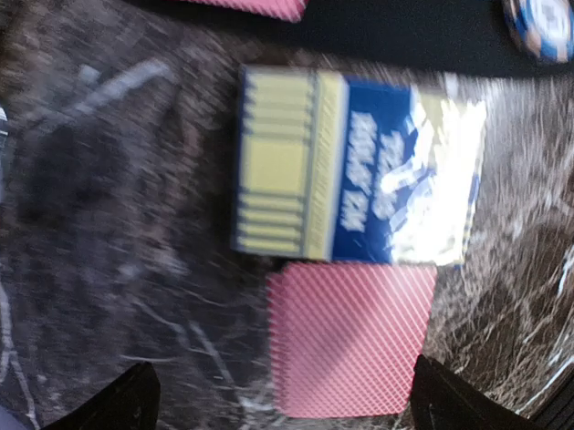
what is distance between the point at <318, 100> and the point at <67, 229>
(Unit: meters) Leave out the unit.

0.139

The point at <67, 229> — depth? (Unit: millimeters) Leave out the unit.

137

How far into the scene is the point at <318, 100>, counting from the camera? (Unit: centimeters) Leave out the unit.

10.0

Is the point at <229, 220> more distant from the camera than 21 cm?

nope

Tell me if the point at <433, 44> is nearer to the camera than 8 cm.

nope

